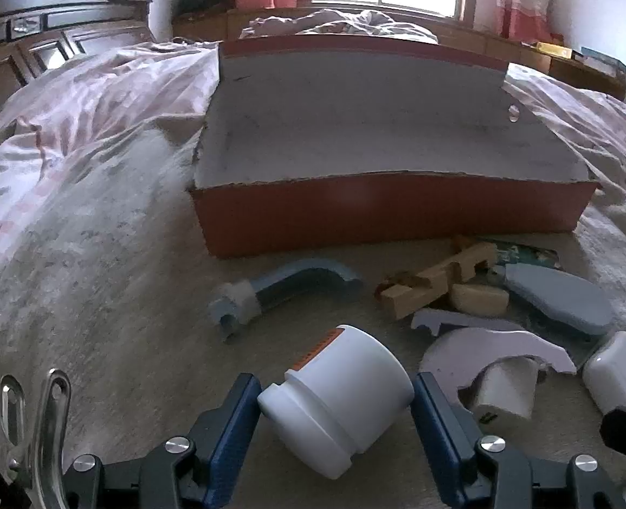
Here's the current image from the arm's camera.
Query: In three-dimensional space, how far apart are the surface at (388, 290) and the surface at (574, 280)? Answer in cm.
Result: 11.9
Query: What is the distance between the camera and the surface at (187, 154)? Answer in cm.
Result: 27.5
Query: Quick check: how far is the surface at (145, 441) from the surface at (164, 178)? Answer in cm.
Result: 19.9
